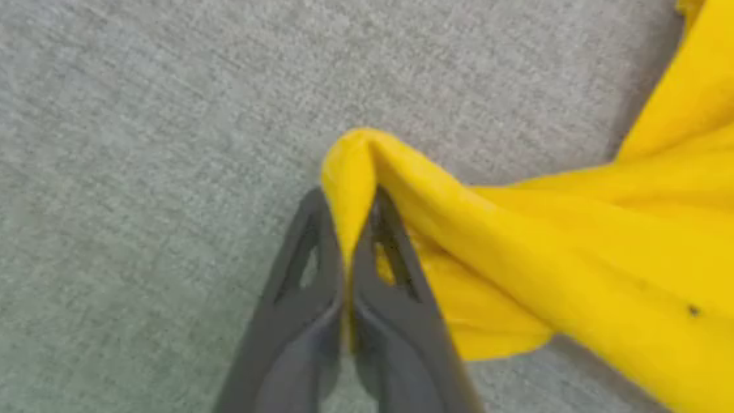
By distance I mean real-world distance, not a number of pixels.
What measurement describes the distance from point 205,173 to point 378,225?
0.033 m

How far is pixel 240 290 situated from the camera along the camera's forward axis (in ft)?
0.373

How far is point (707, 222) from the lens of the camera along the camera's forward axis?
0.441 ft

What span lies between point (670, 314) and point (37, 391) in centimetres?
11.7

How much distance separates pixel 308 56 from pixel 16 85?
0.052 metres

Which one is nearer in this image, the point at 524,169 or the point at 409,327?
the point at 409,327

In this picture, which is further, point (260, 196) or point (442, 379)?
point (260, 196)

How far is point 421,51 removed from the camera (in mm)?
119

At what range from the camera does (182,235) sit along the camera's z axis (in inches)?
4.42

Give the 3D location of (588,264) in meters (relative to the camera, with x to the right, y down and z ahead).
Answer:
(0.042, 0.011, 0.125)

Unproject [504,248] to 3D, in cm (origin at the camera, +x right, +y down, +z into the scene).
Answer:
(2.5, 0.7, 11.8)

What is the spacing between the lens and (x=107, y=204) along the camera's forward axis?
0.360ft

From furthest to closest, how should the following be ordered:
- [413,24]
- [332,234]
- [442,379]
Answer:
1. [413,24]
2. [332,234]
3. [442,379]

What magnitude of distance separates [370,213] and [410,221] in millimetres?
15

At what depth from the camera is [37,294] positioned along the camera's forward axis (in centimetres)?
10.7

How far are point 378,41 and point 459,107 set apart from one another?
0.065 feet

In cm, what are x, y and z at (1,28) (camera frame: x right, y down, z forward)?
(-6.4, -3.1, 10.5)

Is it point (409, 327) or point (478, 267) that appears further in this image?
point (478, 267)

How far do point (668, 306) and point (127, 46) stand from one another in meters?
0.113

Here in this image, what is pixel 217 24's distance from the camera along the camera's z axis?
11.2 cm

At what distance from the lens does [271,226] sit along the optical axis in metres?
0.114

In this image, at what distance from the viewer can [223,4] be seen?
4.40 inches

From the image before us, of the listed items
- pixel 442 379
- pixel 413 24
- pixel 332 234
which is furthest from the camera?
pixel 413 24
